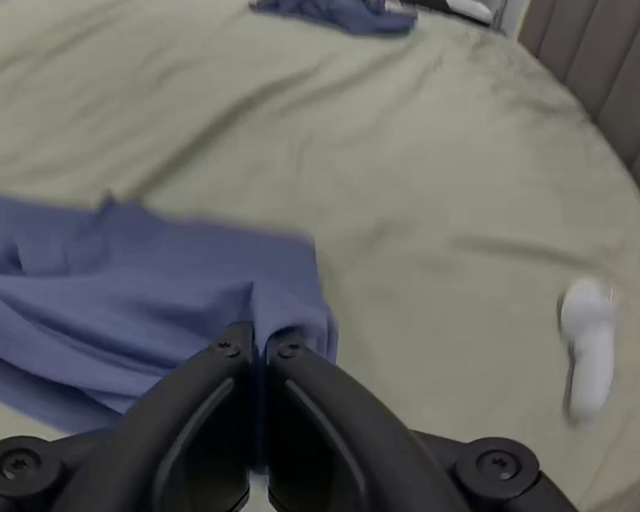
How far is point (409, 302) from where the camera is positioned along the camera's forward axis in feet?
0.84

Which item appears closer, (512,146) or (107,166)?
(107,166)

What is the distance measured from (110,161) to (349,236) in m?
0.23

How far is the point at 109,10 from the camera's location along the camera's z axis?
0.50 m

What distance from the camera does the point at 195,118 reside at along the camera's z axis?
32.6 cm

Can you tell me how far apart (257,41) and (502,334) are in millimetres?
534

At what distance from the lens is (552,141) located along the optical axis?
0.46 m

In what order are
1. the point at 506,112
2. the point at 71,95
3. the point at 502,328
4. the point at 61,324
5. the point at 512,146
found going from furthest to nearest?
the point at 506,112 → the point at 512,146 → the point at 71,95 → the point at 502,328 → the point at 61,324

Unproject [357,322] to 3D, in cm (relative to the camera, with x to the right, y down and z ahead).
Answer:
(2.7, 4.7, 23.8)

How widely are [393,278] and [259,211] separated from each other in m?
0.12

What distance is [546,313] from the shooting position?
27.2 centimetres

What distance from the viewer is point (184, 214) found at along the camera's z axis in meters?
0.26

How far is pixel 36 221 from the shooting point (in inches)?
7.51

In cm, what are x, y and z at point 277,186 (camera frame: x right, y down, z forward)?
(-3.7, -6.1, 29.4)

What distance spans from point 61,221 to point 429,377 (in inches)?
11.21

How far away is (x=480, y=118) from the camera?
17.71 inches

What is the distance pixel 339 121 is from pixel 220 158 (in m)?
0.15

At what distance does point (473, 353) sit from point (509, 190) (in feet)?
0.71

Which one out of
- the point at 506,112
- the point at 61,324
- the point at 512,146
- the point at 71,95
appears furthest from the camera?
the point at 506,112

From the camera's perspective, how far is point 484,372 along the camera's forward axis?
23.3cm

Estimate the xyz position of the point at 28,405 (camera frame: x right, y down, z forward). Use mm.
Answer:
(-155, 96, 132)

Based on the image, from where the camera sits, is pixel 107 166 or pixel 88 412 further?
pixel 107 166

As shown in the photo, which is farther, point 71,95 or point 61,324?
point 71,95
